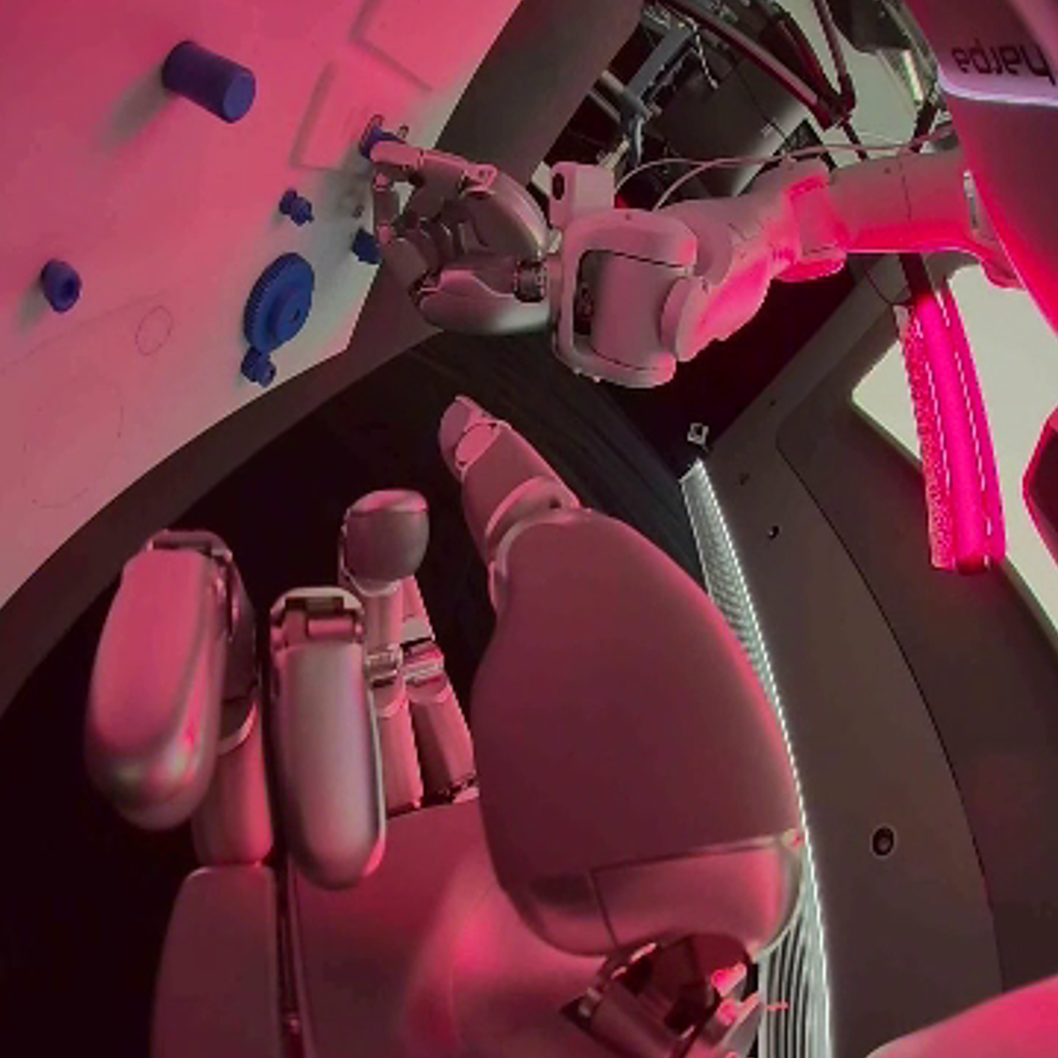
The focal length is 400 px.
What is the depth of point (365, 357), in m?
0.499
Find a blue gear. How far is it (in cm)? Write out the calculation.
Location: (277, 307)
Endpoints: (257, 348), (302, 258)
Span in pixels = sqrt((302 - 257)**2 + (348 - 258)**2) = 101 px
Actual span ~ 5.7 cm
Depth = focal length * actual span / span in pixels = 400 * 5.7 / 101 = 22.6 cm
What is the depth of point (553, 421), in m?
1.817
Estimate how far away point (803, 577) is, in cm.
155.6
